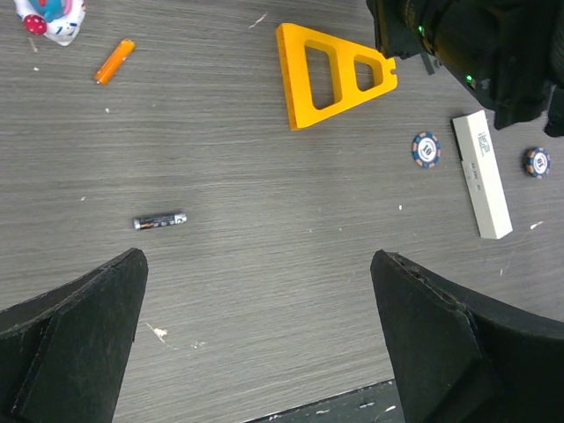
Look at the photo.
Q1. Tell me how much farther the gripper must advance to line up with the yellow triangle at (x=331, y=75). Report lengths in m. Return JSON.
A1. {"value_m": 0.268}

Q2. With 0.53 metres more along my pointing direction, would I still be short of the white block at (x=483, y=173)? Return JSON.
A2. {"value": false}

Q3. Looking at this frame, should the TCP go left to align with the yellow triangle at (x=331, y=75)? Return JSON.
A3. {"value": false}

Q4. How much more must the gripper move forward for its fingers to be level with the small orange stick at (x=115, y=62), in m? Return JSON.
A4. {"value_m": 0.200}

